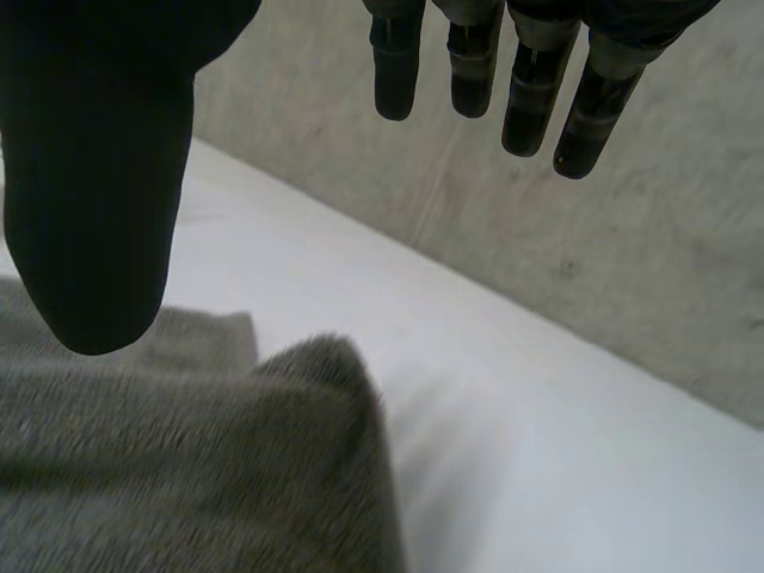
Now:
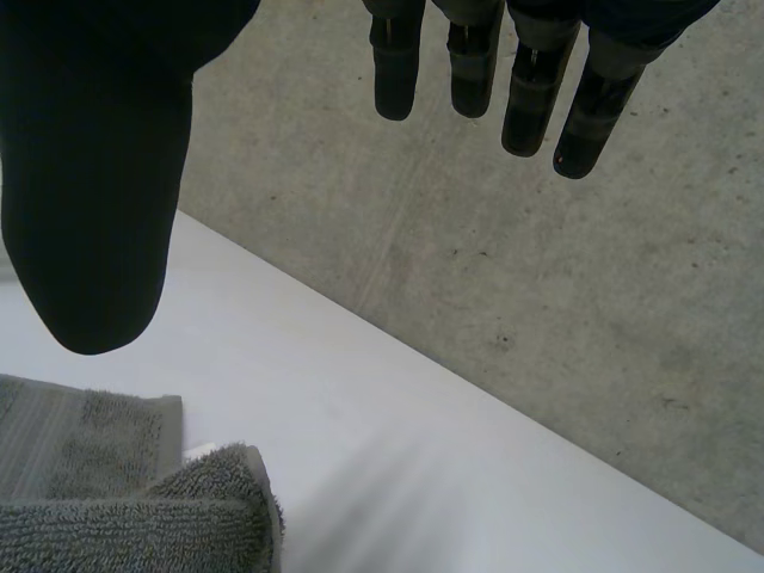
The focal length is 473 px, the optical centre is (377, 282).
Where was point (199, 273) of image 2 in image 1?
[251, 208]
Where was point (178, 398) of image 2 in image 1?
[248, 314]
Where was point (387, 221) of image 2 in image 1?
[440, 147]
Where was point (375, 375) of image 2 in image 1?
[437, 302]
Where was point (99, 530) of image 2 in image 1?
[201, 403]
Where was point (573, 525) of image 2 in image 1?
[654, 448]
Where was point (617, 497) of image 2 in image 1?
[697, 422]
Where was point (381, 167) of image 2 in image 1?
[432, 89]
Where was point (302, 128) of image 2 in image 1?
[346, 53]
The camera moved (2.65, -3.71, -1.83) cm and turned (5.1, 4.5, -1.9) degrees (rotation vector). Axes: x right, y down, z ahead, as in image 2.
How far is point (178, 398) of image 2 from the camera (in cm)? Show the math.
Same point in image 1: (248, 314)
Lens distortion: small
Without the rotation = (248, 314) rotated by (-5.1, -4.5, 1.9) degrees = (204, 353)
Parallax in y = 353 - 398 = -45 px
Pixels from centre = 353 - 282 = 71 px
Depth = (focal length * move down - pixels from centre * move ahead) / parallax = (473 * (-3.71) - 71 * (-1.83)) / (-45) = (-1754.83 - (-129.93)) / (-45) = -1624.9 / (-45) = 36.1 cm
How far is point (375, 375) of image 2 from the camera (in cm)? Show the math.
Same point in image 1: (437, 302)
Lens distortion: small
Without the rotation = (437, 302) rotated by (-5.1, -4.5, 1.9) degrees = (398, 346)
Parallax in y = 346 - 375 = -29 px
Pixels from centre = 346 - 282 = 64 px
Depth = (focal length * move down - pixels from centre * move ahead) / parallax = (473 * (-3.71) - 64 * (-1.83)) / (-29) = (-1754.83 - (-117.12)) / (-29) = -1637.71 / (-29) = 56.5 cm
